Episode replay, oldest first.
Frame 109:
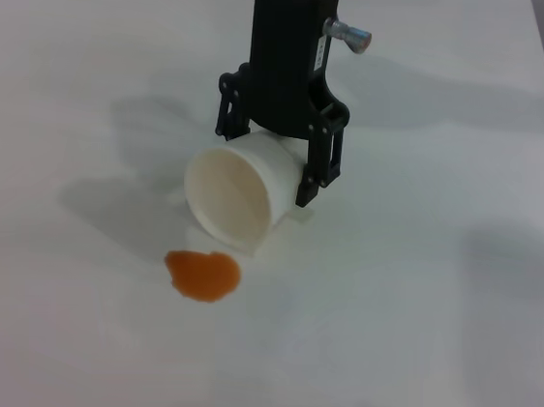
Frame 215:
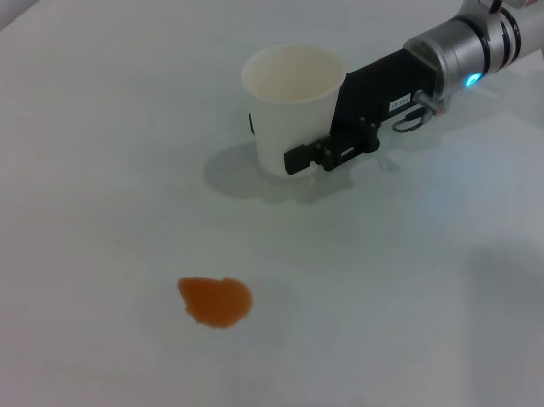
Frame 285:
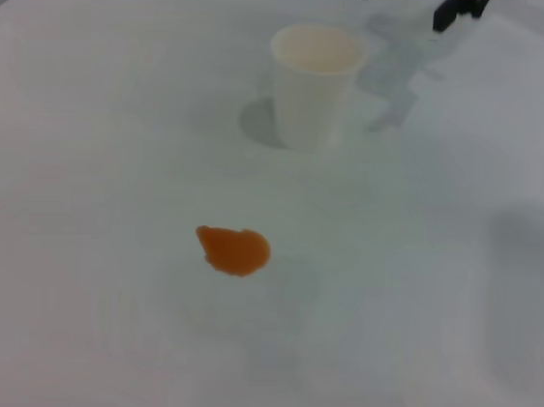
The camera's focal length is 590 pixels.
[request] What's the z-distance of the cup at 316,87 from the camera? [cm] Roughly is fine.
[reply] Maybe 42 centimeters.
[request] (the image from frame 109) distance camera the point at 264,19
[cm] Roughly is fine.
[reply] Depth: 35 centimeters.
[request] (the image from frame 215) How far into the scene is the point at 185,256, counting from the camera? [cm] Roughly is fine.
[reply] 42 centimeters.
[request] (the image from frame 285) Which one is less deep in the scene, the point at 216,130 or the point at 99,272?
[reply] That's the point at 99,272.
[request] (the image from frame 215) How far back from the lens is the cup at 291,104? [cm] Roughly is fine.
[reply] I'd estimate 41 centimeters.
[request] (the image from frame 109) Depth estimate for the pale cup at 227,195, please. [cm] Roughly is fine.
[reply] Approximately 41 centimeters.
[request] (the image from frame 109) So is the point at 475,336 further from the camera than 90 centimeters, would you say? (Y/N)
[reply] N
